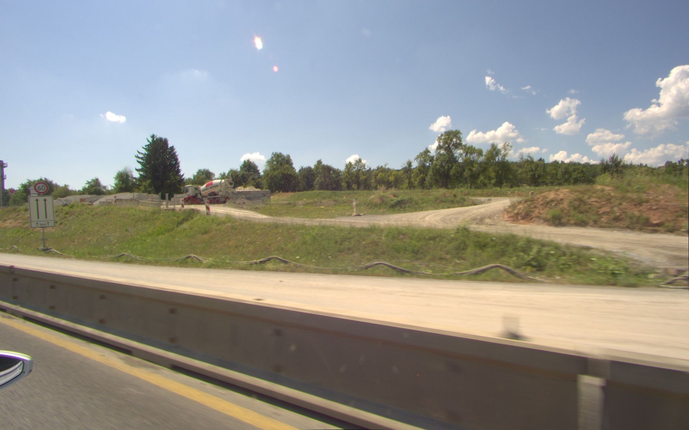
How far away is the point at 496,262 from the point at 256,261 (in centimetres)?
895

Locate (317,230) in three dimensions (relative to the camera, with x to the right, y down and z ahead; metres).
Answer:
(-1.42, 0.43, 17.91)

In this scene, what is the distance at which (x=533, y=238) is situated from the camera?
533 inches

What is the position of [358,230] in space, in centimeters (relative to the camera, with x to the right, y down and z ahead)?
(66, 41, 1727)

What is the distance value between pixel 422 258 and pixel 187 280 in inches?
345

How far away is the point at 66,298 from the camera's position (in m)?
5.12

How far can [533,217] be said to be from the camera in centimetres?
1928

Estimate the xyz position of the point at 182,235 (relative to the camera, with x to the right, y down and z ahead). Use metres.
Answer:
(-10.52, 0.85, 22.82)

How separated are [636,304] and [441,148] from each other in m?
76.4

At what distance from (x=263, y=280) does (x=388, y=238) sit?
25.1ft

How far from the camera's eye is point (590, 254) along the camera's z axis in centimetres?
1176

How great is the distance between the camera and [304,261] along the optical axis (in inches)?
601

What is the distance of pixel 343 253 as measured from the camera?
15666 mm

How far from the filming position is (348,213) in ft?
96.4

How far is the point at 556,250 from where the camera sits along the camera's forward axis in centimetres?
1239

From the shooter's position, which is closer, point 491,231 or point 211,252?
point 491,231

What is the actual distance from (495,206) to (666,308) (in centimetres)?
2254

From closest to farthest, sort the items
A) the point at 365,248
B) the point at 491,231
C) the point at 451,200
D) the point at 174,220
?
the point at 365,248, the point at 491,231, the point at 174,220, the point at 451,200

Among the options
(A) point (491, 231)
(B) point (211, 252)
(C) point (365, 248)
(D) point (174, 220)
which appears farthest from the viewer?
(D) point (174, 220)

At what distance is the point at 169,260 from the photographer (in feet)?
49.9

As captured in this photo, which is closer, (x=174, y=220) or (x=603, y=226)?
(x=603, y=226)

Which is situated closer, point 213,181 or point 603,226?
point 603,226

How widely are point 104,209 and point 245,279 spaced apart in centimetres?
3041
